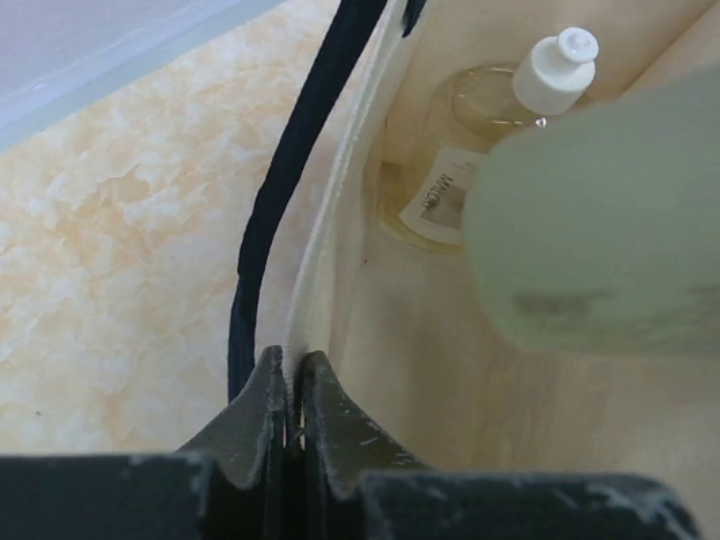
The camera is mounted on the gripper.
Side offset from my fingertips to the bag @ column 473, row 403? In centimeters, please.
right: 12.1
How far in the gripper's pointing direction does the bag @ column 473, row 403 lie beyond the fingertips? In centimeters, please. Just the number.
9.9
